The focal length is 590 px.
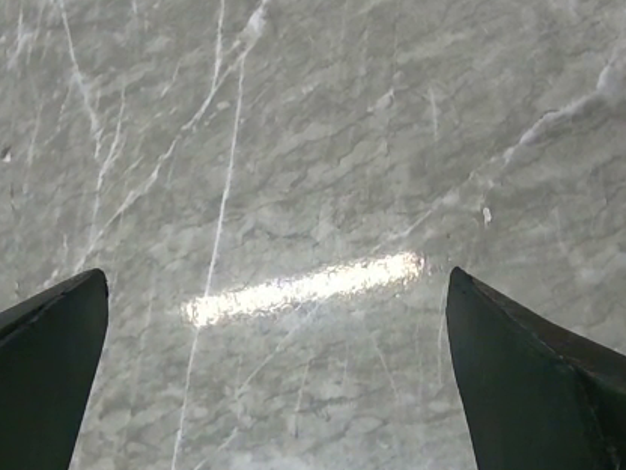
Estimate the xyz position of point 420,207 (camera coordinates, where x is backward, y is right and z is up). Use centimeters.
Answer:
(-30.7, 5.5, 1.4)

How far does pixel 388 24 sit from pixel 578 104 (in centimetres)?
11.0

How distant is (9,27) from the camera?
1.536 feet

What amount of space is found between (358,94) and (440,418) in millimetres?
175

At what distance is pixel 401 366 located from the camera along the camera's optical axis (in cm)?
30.3

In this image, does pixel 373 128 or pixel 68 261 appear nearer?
pixel 373 128

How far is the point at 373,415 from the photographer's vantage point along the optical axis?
1.005ft

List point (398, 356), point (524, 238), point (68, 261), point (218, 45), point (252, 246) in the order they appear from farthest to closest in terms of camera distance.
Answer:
point (68, 261) → point (218, 45) → point (252, 246) → point (398, 356) → point (524, 238)

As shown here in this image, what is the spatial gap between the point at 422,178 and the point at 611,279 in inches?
3.92

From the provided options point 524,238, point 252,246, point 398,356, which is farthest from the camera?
point 252,246

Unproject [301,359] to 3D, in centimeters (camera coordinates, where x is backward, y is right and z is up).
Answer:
(-32.7, -0.6, -6.8)

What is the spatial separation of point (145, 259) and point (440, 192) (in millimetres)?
194

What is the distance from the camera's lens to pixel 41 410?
0.111m

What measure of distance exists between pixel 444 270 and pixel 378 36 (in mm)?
134

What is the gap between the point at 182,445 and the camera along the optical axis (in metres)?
0.354

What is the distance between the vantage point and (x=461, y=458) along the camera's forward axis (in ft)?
0.939

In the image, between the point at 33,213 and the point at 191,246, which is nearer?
the point at 191,246

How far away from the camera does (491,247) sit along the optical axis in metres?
0.290

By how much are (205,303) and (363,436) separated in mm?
121

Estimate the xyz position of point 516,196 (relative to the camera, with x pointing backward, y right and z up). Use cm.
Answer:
(-28.7, 9.8, 1.9)

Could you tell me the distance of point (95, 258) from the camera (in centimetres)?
40.0

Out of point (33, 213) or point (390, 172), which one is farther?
point (33, 213)

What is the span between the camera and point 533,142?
11.27 inches
